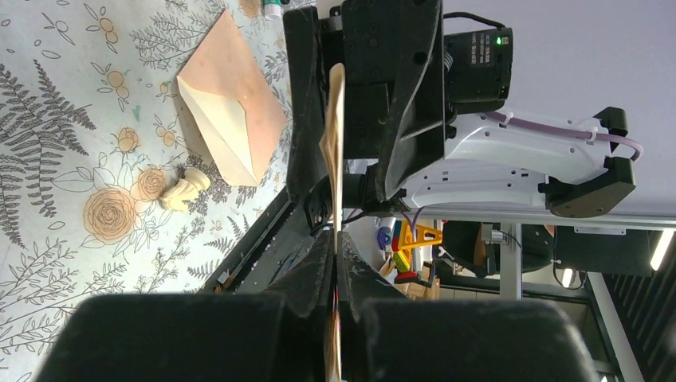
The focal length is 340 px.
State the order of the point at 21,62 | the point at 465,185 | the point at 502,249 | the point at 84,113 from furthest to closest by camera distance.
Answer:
the point at 502,249
the point at 465,185
the point at 84,113
the point at 21,62

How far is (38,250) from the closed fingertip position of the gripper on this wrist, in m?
0.189

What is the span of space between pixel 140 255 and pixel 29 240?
77 millimetres

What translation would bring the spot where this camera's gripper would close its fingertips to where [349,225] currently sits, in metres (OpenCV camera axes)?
(0.024, 0.049, 0.606)

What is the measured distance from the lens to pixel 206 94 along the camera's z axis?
1.093 feet

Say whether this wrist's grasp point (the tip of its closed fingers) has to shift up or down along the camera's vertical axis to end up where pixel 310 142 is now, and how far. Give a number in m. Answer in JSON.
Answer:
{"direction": "up", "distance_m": 0.048}

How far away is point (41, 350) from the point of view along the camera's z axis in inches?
8.14

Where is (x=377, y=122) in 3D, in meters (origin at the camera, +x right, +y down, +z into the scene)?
(0.025, -0.048, 0.231)

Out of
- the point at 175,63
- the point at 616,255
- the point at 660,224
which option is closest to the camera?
the point at 175,63

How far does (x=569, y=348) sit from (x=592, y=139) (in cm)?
41.6

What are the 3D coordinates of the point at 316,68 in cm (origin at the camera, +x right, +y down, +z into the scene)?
(-1.4, -7.6, 20.6)

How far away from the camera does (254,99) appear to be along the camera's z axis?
40.9 cm

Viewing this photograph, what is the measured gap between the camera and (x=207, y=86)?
333 millimetres

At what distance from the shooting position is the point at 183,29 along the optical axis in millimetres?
306

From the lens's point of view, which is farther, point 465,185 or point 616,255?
point 616,255

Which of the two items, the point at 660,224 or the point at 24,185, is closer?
the point at 24,185

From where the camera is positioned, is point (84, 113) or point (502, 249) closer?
point (84, 113)

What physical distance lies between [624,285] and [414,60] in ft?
18.644

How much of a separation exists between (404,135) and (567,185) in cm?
33.5

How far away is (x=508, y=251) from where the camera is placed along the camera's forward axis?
108.9 centimetres

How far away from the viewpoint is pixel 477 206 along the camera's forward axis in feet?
2.783

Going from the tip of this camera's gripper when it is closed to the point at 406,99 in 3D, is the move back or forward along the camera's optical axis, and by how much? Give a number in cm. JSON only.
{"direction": "forward", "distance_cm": 2.7}

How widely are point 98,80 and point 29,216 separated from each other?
0.100 meters

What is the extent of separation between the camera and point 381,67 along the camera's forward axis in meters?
0.216

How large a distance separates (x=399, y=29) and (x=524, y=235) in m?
1.098

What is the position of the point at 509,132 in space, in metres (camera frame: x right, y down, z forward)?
(0.176, -0.064, 0.352)

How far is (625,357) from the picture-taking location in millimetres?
4079
